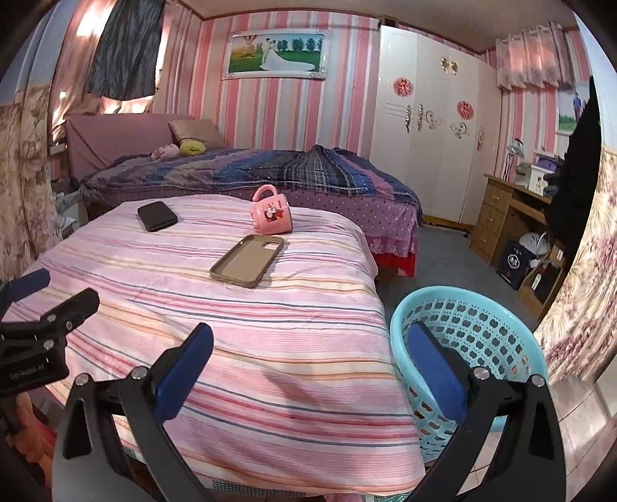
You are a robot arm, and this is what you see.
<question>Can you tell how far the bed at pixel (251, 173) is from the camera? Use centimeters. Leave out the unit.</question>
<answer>105.4</answer>
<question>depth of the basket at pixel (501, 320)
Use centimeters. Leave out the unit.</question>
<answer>28.2</answer>
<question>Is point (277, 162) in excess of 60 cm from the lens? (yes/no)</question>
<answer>yes</answer>
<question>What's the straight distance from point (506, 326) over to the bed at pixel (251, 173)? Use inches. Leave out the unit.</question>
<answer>43.2</answer>
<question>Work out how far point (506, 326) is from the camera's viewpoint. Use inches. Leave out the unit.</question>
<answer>10.7</answer>
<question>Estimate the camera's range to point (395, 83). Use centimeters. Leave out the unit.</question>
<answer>179.5</answer>
